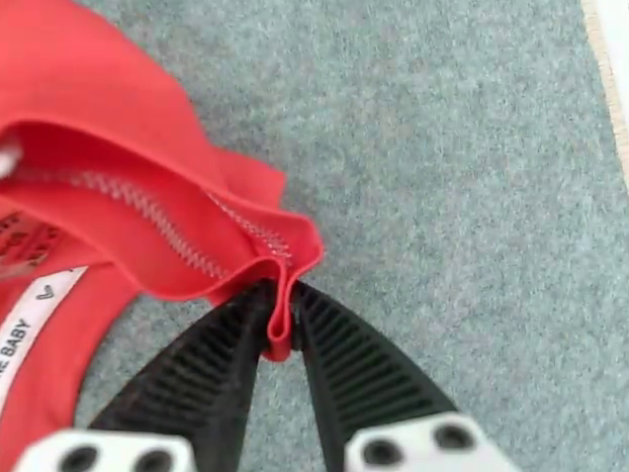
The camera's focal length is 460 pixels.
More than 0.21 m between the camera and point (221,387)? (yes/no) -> no
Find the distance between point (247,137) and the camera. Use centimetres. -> ~16.7 cm
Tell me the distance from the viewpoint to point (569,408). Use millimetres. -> ~223 mm
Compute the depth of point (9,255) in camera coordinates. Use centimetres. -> ~13.5 cm
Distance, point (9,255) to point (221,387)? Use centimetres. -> ~8.7 cm
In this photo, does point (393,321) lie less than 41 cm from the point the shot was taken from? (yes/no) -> yes
